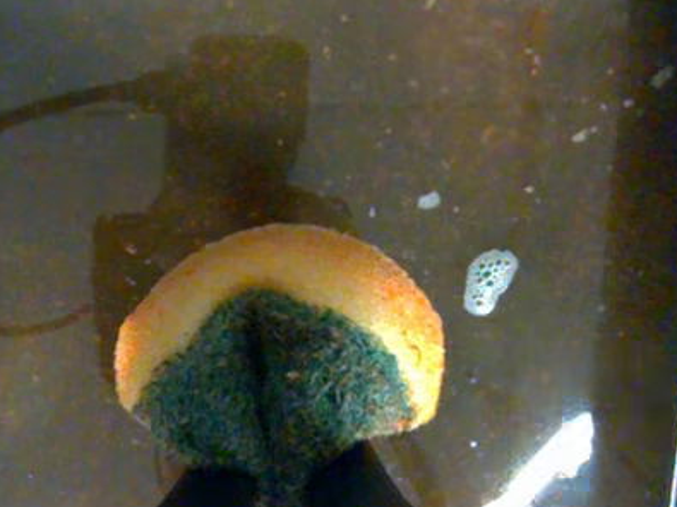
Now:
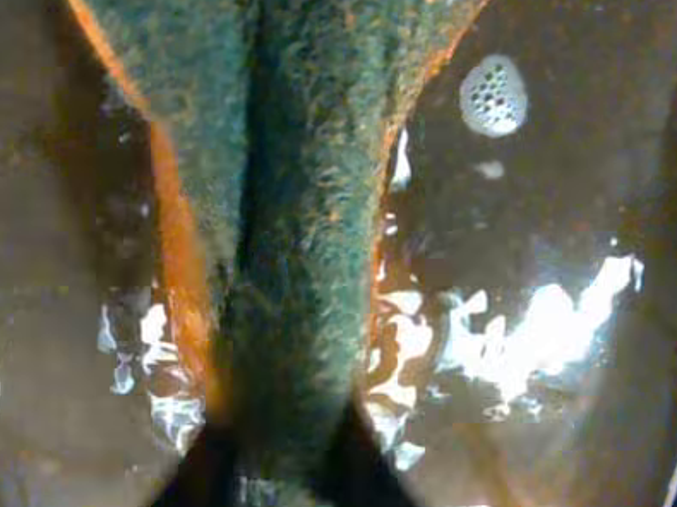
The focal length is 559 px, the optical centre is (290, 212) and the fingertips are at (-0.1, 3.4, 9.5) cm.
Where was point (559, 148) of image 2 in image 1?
[532, 318]
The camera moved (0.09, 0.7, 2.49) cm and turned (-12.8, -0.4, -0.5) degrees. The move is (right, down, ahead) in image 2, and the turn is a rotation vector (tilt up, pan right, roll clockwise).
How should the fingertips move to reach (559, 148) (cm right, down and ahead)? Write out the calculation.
Match in image 1: (532, 318)
Lens distortion: small
Corrected for the turn = (532, 318) rotated by (12.8, 0.4, 0.5) degrees = (532, 194)
Disparity in y = 194 - 148 = 46 px
Pixels from centre = 194 - 212 = -18 px
Depth = (focal length * move down - pixels from centre * move ahead) / disparity = (559 * 0.7 - (-18) * 2.49) / 46 = (391.3 - (-44.82)) / 46 = 436.12 / 46 = 9.5 cm
Right of the camera = (x - centre x) * depth / focal length = (559 - 290) * 9.5 / 559 = 4.6 cm
Down from the camera = (y - centre y) * depth / focal length = (148 - 212) * 9.5 / 559 = -1.1 cm
Offset = (right, down, depth) - fingertips = (4.6, -1.1, 9.5) - (-0.1, 3.4, 9.5) = (4.7, -4.5, 0.0) cm
Between the fingers? no
